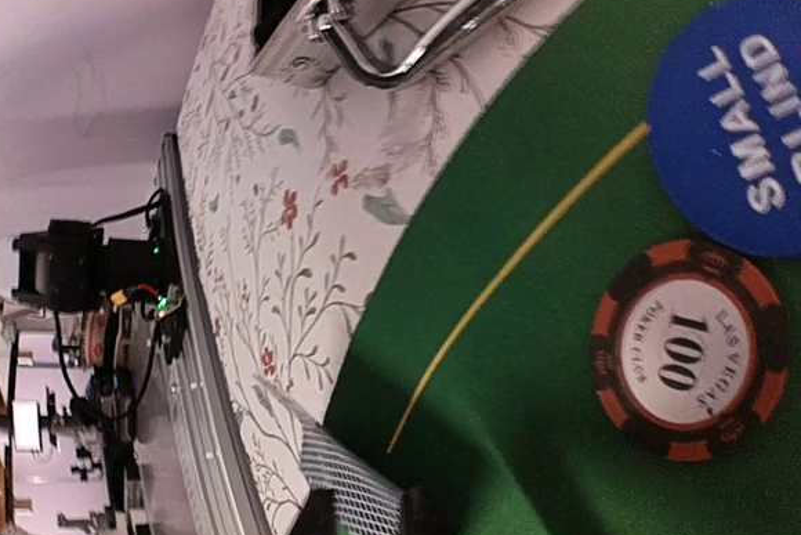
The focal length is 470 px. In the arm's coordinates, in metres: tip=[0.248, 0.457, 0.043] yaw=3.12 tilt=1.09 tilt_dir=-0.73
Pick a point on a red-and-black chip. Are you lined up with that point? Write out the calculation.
Red-and-black chip: at (692, 322)
Spot straight below the gripper: (473, 476)
Error right in the image ≈ 0.058 m
Error up in the image ≈ 0.035 m
Image right, in the arm's axes = (cos(yaw), sin(yaw)) = (cos(3.12), sin(3.12)) = (-1.000, 0.022)
Image up, in the arm's axes = (-sin(yaw), cos(yaw)) = (-0.022, -1.000)
Move = error right × image right + error up × image up = 0.058 × (-1.000, 0.022) + 0.035 × (-0.022, -1.000) = (-0.059, -0.034) m
Target = tip + move = (0.248, 0.457) + (-0.059, -0.034) = (0.189, 0.423) m
Length of the move = √((-0.059)² + (-0.034)²) = 0.068 m
Lined up (within 0.02 m)? 0.068 ≥ 0.02, so no
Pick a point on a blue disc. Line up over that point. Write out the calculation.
Blue disc: at (725, 94)
Spot straight below the gripper: (473, 476)
Error right in the image ≈ 0.073 m
Error up in the image ≈ 0.074 m
Image right, in the arm's axes = (cos(yaw), sin(yaw)) = (cos(3.12), sin(3.12)) = (-1.000, 0.022)
Image up, in the arm's axes = (-sin(yaw), cos(yaw)) = (-0.022, -1.000)
Move = error right × image right + error up × image up = 0.073 × (-1.000, 0.022) + 0.074 × (-0.022, -1.000) = (-0.075, -0.072) m
Target = tip + move = (0.248, 0.457) + (-0.075, -0.072) = (0.173, 0.385) m
Length of the move = √((-0.075)² + (-0.072)²) = 0.104 m
Lined up already (within 0.02 m)? 0.104 ≥ 0.02, so no
